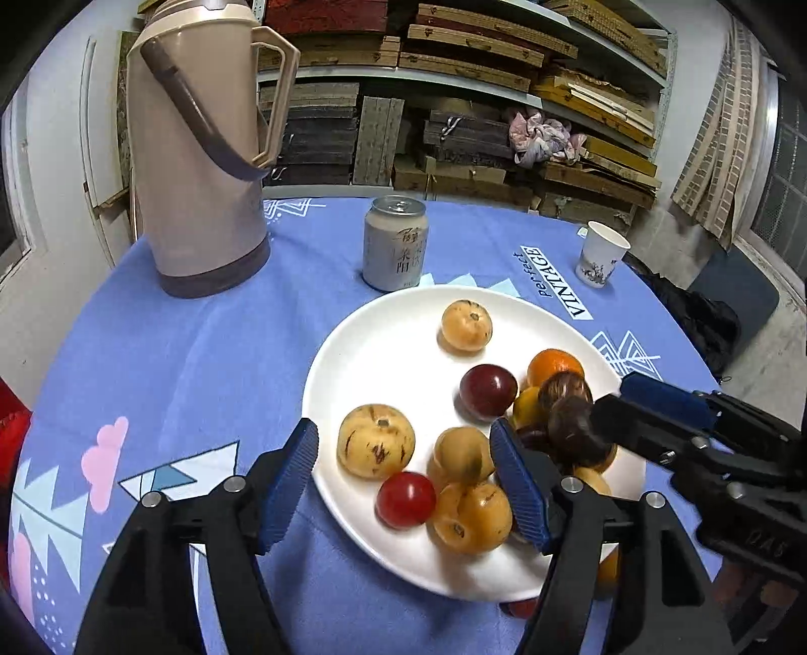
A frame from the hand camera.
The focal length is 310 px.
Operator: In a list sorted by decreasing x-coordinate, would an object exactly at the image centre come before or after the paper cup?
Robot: after
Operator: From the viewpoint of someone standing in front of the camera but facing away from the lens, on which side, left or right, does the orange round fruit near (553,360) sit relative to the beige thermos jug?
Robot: right
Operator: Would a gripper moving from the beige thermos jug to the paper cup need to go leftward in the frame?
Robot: no
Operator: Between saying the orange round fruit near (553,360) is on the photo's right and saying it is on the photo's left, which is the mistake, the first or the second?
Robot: the second
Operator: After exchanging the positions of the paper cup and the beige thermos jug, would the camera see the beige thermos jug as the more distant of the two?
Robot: yes
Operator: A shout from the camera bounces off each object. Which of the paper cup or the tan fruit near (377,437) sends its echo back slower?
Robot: the paper cup
